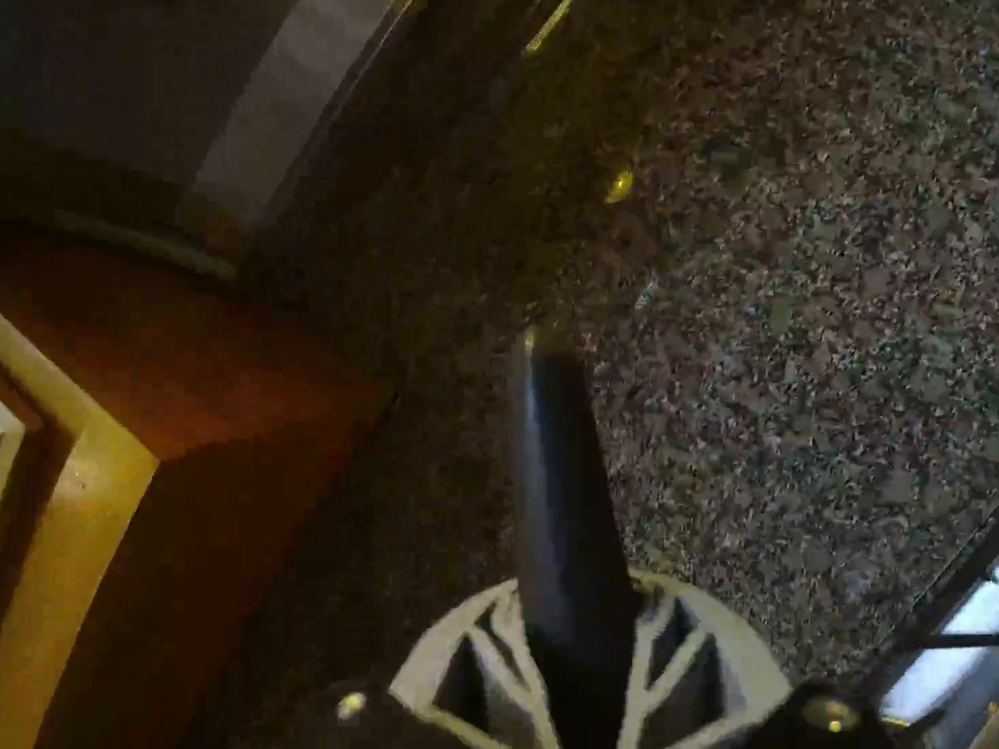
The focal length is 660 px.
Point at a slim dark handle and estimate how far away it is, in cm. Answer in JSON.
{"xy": [577, 593], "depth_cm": 10.0}
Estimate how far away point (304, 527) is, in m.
0.564
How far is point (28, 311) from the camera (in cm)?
31.9
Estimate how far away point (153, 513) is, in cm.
30.3
